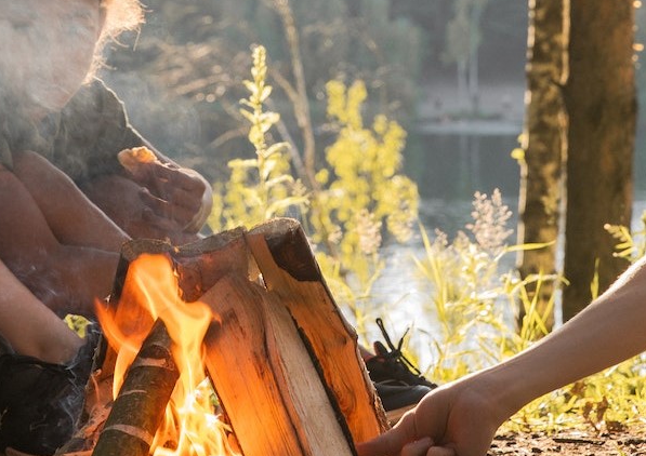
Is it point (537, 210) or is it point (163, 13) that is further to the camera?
point (163, 13)

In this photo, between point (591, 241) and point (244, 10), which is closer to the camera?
point (591, 241)

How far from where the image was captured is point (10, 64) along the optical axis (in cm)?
313

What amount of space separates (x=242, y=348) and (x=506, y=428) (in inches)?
57.6

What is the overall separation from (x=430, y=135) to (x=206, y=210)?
95.2 ft

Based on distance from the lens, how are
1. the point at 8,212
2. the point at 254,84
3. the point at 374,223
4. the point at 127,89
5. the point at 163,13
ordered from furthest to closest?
the point at 163,13, the point at 374,223, the point at 127,89, the point at 254,84, the point at 8,212

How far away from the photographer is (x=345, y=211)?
28.2 ft

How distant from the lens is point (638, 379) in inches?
164

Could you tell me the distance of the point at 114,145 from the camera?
3.46 m

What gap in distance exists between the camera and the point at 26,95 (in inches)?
125

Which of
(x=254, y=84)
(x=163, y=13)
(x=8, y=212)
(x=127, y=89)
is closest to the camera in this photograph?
(x=8, y=212)

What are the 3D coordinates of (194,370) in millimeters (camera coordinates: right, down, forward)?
(-228, 251, 2154)

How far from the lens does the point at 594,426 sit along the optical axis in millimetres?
3434

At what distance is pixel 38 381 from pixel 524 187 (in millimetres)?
3494

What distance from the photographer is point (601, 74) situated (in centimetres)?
457

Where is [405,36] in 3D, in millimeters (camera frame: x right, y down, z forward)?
(2085, -4884, 30955)

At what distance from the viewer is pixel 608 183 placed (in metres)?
4.65

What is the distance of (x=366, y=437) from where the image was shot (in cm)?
224

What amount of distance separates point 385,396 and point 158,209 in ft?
3.11

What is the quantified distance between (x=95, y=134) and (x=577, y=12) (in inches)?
79.4

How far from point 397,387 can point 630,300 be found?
84 centimetres

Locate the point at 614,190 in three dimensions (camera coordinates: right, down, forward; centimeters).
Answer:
(110, -14, 466)

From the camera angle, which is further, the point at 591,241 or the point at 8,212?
the point at 591,241
